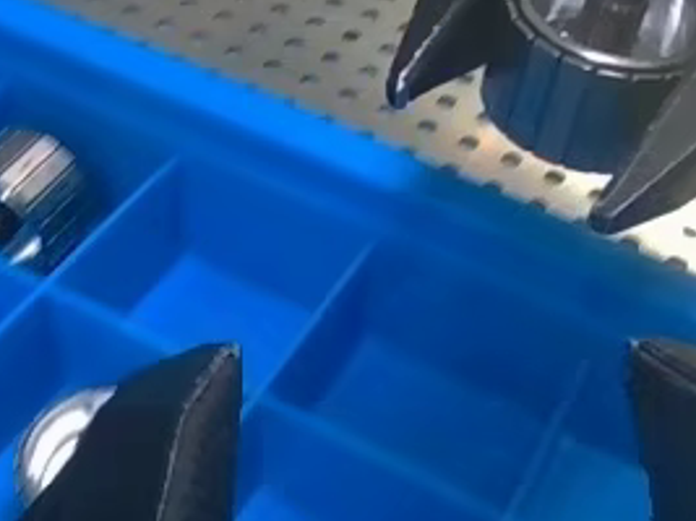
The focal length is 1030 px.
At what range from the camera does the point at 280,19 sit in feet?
1.240

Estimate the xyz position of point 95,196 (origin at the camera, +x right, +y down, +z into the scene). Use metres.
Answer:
(-0.068, -0.017, 0.277)

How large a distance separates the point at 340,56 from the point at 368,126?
40 millimetres

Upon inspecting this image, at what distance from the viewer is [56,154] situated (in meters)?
0.264

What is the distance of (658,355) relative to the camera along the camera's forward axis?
0.099m

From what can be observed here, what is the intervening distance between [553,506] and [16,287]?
132 mm

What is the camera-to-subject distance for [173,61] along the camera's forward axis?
0.259m

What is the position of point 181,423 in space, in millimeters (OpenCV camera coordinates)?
(-13, 13, 82)

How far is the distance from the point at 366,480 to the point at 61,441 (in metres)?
0.065

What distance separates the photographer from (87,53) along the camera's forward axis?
260mm

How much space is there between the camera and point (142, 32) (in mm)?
367

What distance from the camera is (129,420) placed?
0.082 meters

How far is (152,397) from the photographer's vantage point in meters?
0.086

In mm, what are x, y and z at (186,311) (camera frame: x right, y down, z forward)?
(-41, 13, 262)

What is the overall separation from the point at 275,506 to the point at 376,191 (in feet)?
0.244

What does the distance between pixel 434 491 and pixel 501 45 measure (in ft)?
0.293

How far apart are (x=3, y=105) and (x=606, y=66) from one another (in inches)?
6.95

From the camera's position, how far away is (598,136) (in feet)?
0.559
